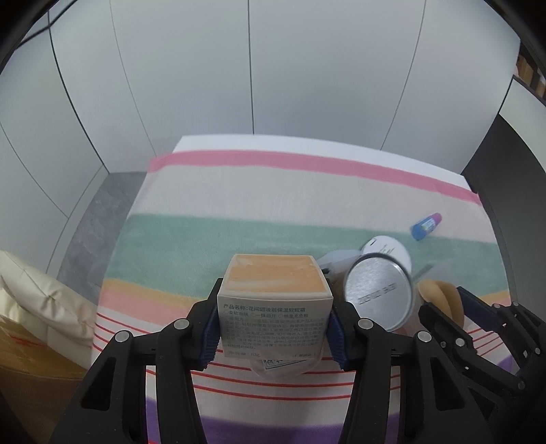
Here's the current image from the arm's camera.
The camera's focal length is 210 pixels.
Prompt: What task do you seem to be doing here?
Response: I seem to be picking up or handling small items on a table.

Prompt: Less than 10 centimetres between the lens and the striped cloth at <273, 191>? Yes or no?
Response: No

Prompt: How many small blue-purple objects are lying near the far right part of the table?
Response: Just one

Prompt: Give the depth of the spot at <256, 272> relative to the camera. Report lengths in centimetres. Write numbers in words.
Response: Eleven centimetres

Prompt: How far from the camera would you say the small peach-topped carton at <275, 301> is, in centimetres? Write numbers in words.
Response: Nine centimetres

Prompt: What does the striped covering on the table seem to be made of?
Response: It seems to be made of fabric.

